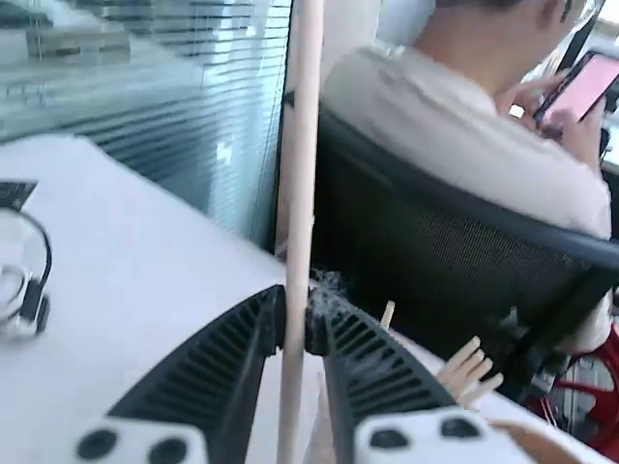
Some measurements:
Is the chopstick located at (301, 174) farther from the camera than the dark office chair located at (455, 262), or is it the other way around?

the dark office chair

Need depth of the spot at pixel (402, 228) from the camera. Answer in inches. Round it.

around 24 inches

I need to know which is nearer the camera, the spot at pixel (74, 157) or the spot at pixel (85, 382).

the spot at pixel (85, 382)

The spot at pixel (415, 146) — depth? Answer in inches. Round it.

around 21 inches

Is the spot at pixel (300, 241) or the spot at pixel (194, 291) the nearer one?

the spot at pixel (300, 241)

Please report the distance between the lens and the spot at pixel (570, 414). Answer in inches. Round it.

around 55 inches

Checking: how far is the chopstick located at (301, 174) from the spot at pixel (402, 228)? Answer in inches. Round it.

around 20 inches

